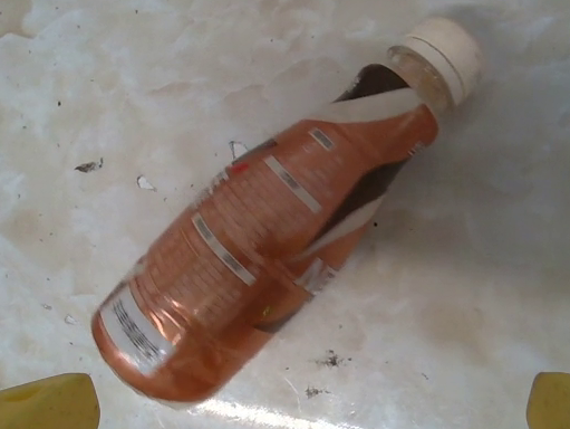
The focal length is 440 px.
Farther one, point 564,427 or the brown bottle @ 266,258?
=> The brown bottle @ 266,258
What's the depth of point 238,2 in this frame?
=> Roughly 206 millimetres
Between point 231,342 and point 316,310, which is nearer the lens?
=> Point 231,342
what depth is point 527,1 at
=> Roughly 169 millimetres
